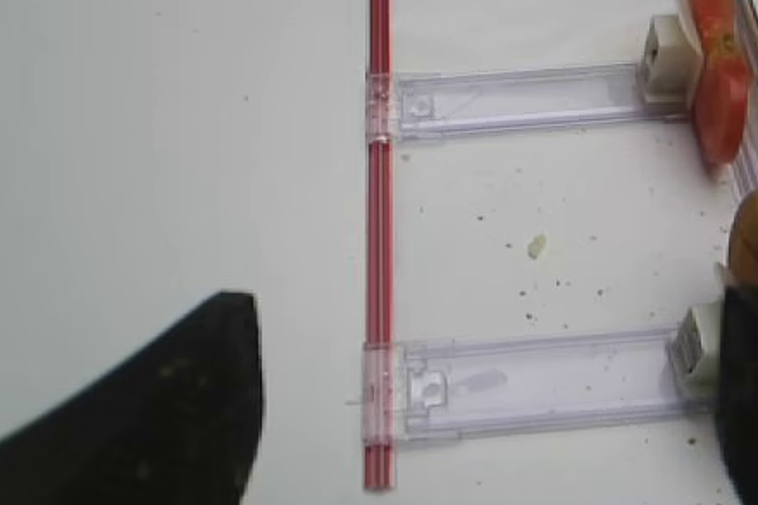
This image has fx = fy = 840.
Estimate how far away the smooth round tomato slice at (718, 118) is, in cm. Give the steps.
Actual size ≈ 4.7 cm
Opposite edges: (714, 166), (725, 58)
Apparent size = sqrt((725 - 714)^2 + (166 - 58)^2) = 109 px
Depth = focal length * actual size / apparent size = 840 * 4.7 / 109 = 36.2 cm
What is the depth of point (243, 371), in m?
0.112
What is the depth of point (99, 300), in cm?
35.9
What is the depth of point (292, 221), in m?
0.378
